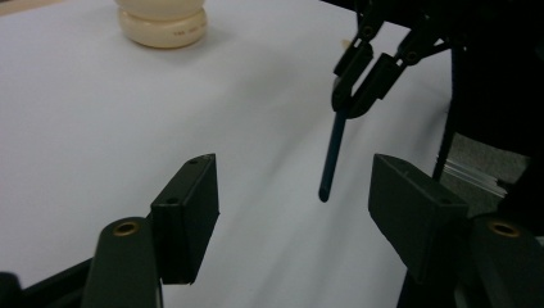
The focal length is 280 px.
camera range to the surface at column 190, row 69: 12.1 inches.
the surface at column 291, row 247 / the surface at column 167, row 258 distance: 4.9 inches.
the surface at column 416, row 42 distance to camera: 5.9 inches.
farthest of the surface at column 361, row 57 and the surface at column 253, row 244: The surface at column 253, row 244.
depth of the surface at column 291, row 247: 7.3 inches.
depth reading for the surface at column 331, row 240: 7.6 inches.
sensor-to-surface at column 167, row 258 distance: 2.9 inches.
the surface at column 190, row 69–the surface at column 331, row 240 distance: 9.1 inches.
